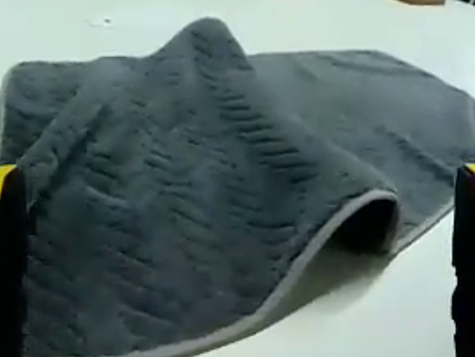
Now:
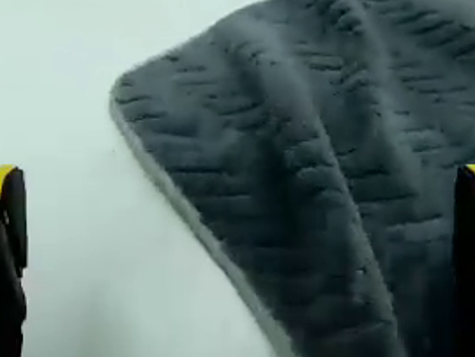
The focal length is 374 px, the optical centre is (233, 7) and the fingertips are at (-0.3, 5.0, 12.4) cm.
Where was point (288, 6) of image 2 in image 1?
[153, 65]
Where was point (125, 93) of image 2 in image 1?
[15, 74]
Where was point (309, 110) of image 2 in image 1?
[107, 127]
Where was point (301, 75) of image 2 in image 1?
[121, 105]
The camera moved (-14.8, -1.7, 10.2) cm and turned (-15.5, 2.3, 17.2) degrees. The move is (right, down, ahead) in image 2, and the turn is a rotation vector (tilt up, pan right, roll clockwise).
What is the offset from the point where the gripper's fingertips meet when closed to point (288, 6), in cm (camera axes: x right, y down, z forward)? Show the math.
Same point in image 1: (153, 65)
Lens distortion: small
Without the rotation = (153, 65) rotated by (15.5, -2.3, -17.2) degrees = (144, -12)
Shift in x = 144 − 288 = -144 px
Pixels from centre = 144 − 233 = -89 px
Depth = (focal length × move right − pixels from centre × move ahead) / shift = (374 × (-14.8) − (-89) × 10.2) / (-144) = (-5535.2 − (-907.8)) / (-144) = -4627.4 / (-144) = 32.1 cm
Right of the camera = (x − centre x) × depth / focal length = (288 − 233) × 32.1 / 374 = 4.7 cm
Down from the camera = (y − centre y) × depth / focal length = (6 − 7) × 32.1 / 374 = -0.1 cm
From the fingertips = (right, down, depth) − fingertips = (4.7, -0.1, 32.1) − (-0.3, 5.0, 12.4) = (5.0, -5.1, 19.7) cm
Is that point where the fingertips would close? no
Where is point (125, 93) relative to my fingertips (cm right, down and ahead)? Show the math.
Same point in image 1: (15, 74)
Lens distortion: too large to triangulate
Depth by eye ≈ 23.8 cm
Right of the camera ≈ -7.2 cm
Down from the camera ≈ 5.7 cm
From the fingertips = (right, down, depth) − fingertips = (-7.2, 5.7, 23.8) − (-0.3, 5.0, 12.4) = (-6.9, 0.7, 11.4) cm
Is that point where the fingertips would close? no
